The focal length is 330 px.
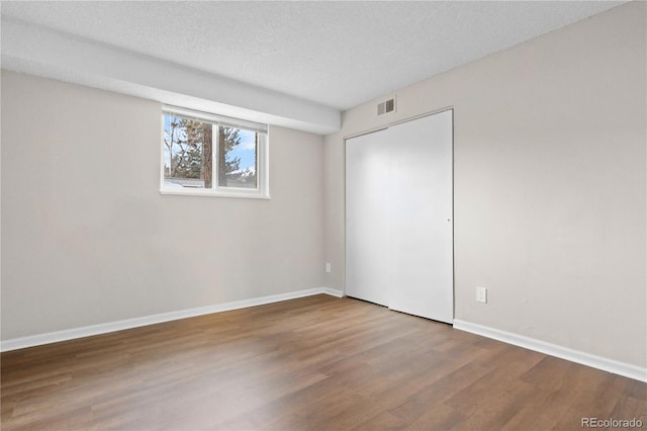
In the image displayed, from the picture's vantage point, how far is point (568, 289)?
246 centimetres

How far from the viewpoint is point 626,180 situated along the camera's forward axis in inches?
87.4

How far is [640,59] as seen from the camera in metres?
2.16

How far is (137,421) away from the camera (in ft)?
5.53

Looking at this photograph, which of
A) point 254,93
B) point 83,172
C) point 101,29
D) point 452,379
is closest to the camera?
point 452,379

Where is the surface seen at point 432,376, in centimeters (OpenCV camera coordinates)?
(72, 106, 216)

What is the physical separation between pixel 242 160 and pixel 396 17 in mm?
2437

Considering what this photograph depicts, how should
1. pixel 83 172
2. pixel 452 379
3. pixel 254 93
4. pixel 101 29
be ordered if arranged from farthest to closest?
pixel 254 93, pixel 83 172, pixel 101 29, pixel 452 379

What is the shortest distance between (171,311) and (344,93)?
3.08 meters

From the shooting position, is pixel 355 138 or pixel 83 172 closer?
pixel 83 172

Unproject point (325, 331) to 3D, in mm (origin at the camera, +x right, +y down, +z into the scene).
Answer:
(14, 1086, 3080)

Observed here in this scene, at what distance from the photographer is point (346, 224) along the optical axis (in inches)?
178

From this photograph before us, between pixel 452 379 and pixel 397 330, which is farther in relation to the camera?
pixel 397 330

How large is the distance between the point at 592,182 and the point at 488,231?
0.83 meters

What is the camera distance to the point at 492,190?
2922mm

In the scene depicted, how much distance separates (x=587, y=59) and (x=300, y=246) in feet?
11.4

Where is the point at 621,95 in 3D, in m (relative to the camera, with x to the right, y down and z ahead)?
(2.04, -0.82, 2.25)

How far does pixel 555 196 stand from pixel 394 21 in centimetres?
181

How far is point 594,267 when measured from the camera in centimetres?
234

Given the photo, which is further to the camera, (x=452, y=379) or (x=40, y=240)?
(x=40, y=240)

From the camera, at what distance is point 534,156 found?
2658 mm

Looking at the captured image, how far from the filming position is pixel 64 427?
1.65m

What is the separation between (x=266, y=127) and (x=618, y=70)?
340 cm
